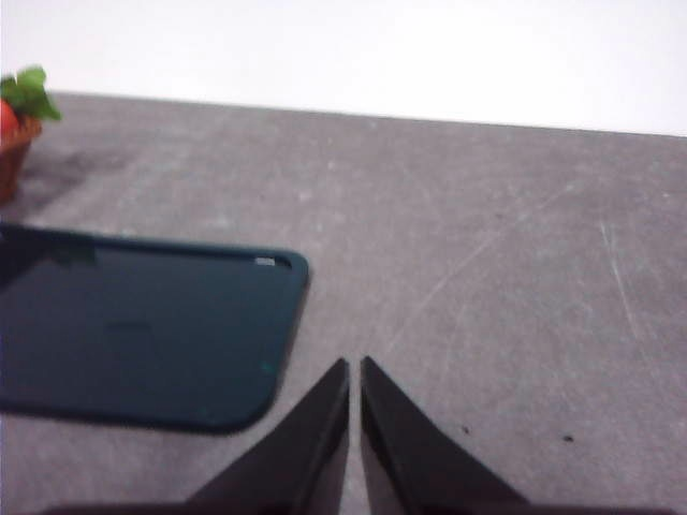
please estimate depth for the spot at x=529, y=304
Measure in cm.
34.7

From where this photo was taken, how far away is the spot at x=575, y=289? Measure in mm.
365

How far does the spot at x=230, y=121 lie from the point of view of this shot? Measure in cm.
64.6

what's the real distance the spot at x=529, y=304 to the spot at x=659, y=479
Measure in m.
0.136

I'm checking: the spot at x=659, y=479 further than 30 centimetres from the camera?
no

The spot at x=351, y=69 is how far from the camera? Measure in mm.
664

